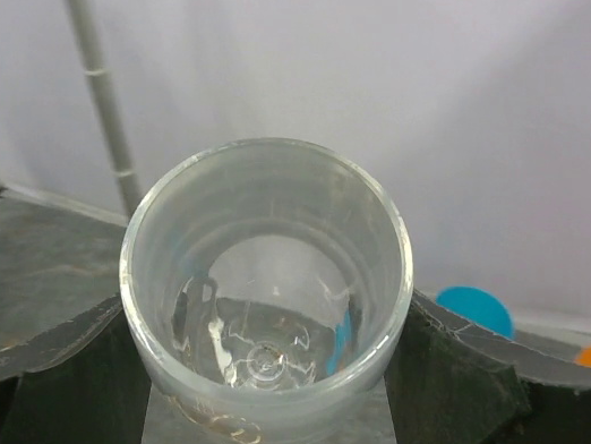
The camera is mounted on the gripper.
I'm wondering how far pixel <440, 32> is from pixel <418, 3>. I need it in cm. Roughly 4 cm
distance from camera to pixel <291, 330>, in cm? Roughly 16 cm
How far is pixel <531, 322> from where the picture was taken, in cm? Roughly 66 cm
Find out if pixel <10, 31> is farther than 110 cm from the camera No
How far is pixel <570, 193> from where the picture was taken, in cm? Roughly 52 cm
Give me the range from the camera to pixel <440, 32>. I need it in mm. Roughly 444 mm
